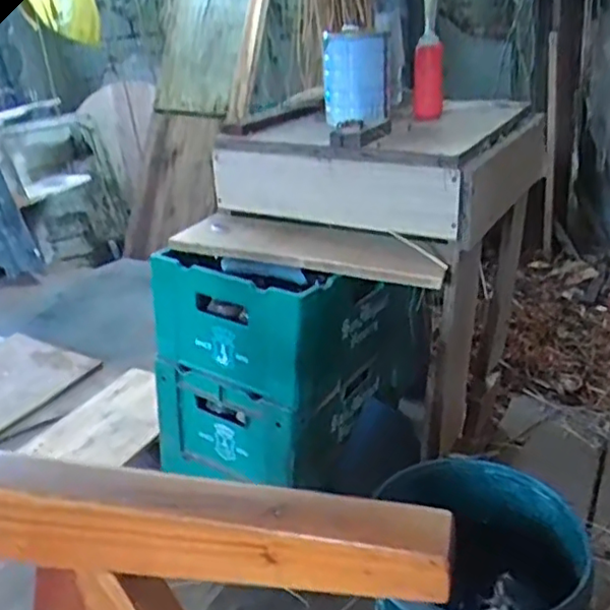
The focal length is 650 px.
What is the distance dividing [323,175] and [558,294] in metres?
1.962

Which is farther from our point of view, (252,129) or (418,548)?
(252,129)

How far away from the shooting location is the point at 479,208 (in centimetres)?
106.6

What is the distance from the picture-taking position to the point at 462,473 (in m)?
1.019

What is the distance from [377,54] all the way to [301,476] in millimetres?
778

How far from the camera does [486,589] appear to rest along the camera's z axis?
100.2 centimetres

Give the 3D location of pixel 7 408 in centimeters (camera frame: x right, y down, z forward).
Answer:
(-81.3, 28.2, 176.7)

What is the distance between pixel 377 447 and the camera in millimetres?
1319

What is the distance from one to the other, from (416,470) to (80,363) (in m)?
1.296

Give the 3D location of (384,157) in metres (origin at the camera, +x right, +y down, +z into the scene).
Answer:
(0.131, -0.244, 1.065)

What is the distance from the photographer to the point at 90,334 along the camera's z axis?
2.154 metres

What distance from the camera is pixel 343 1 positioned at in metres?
1.426

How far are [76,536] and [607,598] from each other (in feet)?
3.730

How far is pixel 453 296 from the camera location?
3.673 ft

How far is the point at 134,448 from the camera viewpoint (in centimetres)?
138.1

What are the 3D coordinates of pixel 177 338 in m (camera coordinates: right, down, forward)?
(-0.229, 0.059, 1.158)

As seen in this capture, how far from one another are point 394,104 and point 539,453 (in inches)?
34.83

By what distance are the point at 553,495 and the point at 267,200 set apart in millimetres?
700

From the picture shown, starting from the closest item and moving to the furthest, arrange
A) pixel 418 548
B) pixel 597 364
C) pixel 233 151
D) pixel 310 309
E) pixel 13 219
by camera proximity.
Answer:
pixel 418 548, pixel 310 309, pixel 233 151, pixel 597 364, pixel 13 219

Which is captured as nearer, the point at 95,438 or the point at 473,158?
the point at 473,158

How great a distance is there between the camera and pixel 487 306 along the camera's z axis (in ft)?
4.824

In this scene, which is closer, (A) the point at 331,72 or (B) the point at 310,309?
(B) the point at 310,309

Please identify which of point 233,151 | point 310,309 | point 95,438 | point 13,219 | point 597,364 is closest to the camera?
point 310,309
